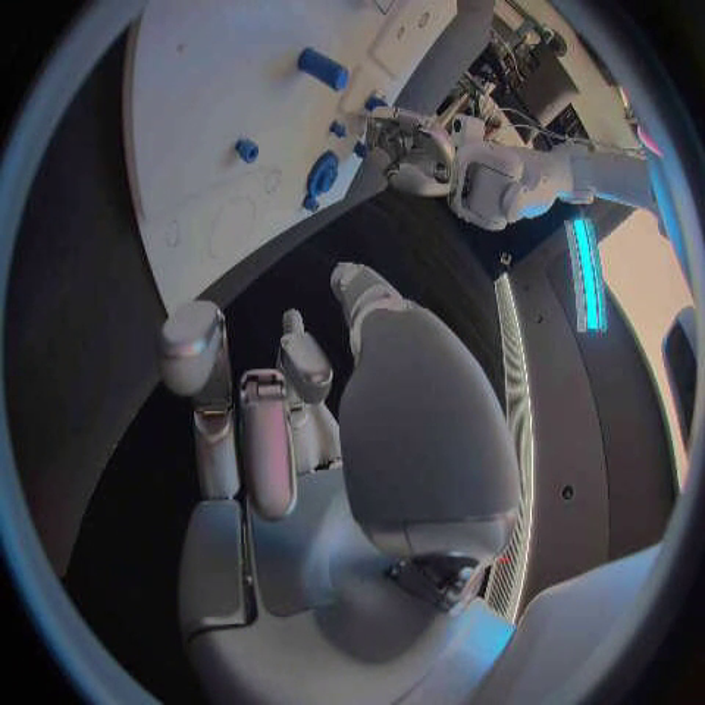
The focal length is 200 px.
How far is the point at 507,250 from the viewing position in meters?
2.144

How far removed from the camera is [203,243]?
0.479ft

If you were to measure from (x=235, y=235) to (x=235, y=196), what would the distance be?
4.7cm

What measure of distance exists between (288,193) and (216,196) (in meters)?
0.119

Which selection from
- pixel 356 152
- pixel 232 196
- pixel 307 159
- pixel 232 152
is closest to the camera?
pixel 232 152

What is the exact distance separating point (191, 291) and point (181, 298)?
0.013 meters

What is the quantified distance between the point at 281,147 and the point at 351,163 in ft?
0.699

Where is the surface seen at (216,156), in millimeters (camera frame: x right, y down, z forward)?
(-91, -109, 93)

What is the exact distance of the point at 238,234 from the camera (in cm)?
18.9

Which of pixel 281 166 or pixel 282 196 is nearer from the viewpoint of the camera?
pixel 281 166

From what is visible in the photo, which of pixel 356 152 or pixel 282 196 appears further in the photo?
pixel 356 152

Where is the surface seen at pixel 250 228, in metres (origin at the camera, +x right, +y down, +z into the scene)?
(-0.116, -0.119, 0.201)

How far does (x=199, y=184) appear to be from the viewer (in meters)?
0.098

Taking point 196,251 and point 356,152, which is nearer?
point 196,251

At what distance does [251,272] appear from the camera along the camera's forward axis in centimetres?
29.1

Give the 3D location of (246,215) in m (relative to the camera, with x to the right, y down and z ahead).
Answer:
(-0.110, -0.120, 0.178)

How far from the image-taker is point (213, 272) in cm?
19.0

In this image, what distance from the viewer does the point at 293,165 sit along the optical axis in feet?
0.607

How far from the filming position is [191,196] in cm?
9.9

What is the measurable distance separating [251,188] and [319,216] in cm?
24.9

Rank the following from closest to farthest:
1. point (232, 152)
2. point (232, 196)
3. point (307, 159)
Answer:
point (232, 152), point (232, 196), point (307, 159)

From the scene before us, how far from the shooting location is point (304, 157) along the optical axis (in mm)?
192

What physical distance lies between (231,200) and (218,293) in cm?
12.0
